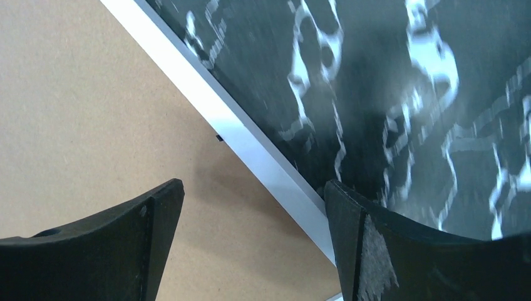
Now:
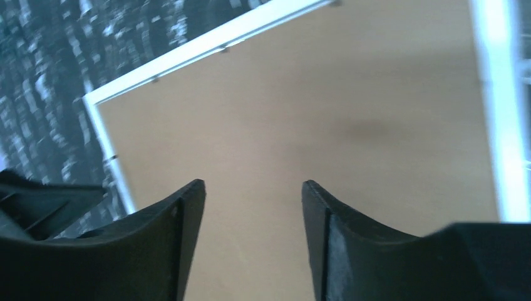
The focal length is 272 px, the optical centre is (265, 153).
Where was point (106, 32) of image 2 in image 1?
out of view
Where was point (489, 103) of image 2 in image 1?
out of view
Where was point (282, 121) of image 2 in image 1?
out of view
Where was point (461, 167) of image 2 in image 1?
out of view
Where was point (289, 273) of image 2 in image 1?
out of view
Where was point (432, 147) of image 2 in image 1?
out of view
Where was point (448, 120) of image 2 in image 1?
out of view
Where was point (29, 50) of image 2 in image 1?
out of view
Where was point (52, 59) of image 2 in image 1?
out of view
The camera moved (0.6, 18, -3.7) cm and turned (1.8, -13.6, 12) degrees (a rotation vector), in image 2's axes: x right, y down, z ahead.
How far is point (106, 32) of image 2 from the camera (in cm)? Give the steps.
In image 1: out of view, so can't triangulate
Depth by eye ≈ 32.9 cm
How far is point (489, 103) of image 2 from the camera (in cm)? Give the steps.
In image 1: out of view, so can't triangulate
Depth by eye ≈ 17.0 cm
